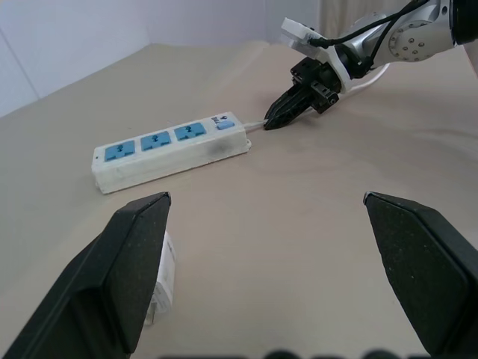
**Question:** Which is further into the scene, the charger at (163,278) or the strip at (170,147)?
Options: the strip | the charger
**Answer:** the strip

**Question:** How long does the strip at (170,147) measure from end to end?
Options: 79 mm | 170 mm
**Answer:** 170 mm

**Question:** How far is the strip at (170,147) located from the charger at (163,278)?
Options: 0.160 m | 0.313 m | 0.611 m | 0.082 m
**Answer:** 0.160 m

